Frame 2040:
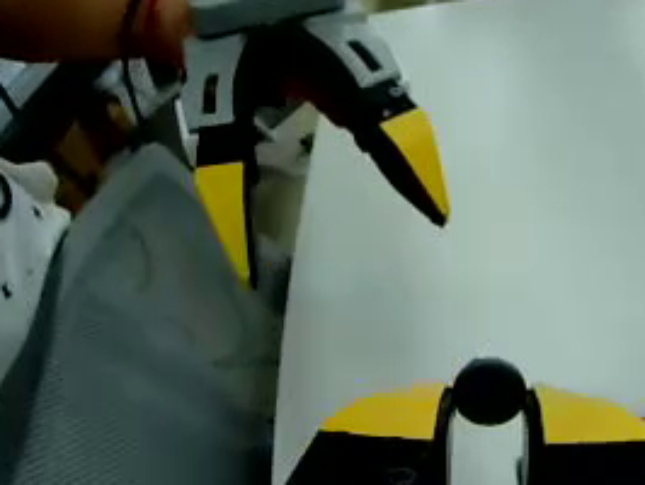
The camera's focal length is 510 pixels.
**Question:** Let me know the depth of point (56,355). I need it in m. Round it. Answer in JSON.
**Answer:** {"answer_m": 0.30}

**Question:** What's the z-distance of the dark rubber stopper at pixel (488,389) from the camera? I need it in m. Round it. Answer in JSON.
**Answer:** {"answer_m": 0.12}

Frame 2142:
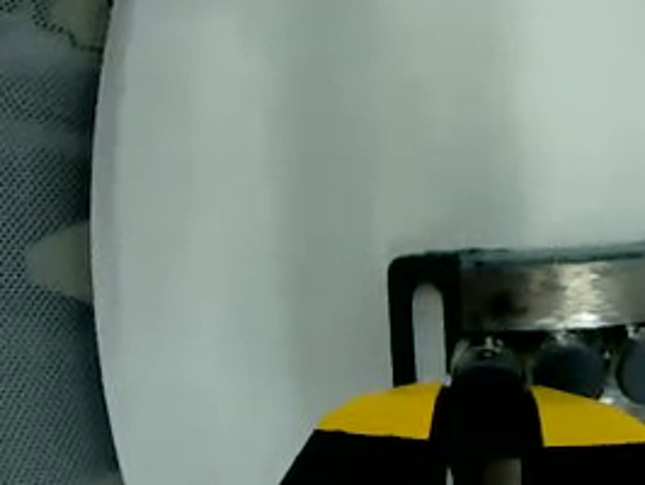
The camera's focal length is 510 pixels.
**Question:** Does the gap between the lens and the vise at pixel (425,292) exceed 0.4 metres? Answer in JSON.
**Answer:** {"answer": false}

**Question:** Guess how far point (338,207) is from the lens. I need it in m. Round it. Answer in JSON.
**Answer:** {"answer_m": 0.21}

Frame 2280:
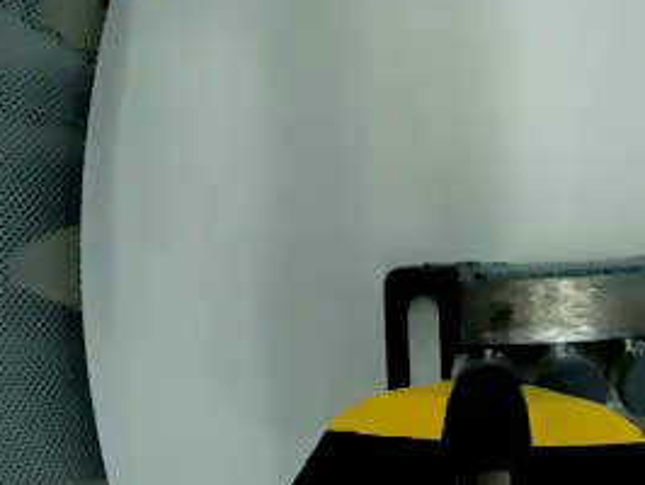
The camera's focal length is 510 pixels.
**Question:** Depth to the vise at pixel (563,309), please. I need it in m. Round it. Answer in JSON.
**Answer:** {"answer_m": 0.14}

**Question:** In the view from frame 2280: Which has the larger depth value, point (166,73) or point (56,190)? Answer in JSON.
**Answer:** {"answer": "point (56,190)"}

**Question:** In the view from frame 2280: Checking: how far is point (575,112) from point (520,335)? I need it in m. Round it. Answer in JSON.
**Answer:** {"answer_m": 0.09}

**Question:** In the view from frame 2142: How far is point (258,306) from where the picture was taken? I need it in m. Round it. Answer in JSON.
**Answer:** {"answer_m": 0.22}

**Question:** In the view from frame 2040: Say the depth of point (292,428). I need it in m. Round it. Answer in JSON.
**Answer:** {"answer_m": 0.35}

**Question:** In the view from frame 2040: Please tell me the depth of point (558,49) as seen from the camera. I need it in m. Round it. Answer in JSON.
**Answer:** {"answer_m": 0.55}

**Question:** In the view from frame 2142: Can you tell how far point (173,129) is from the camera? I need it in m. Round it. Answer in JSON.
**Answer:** {"answer_m": 0.23}

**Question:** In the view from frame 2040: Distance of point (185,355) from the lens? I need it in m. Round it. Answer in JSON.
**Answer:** {"answer_m": 0.38}

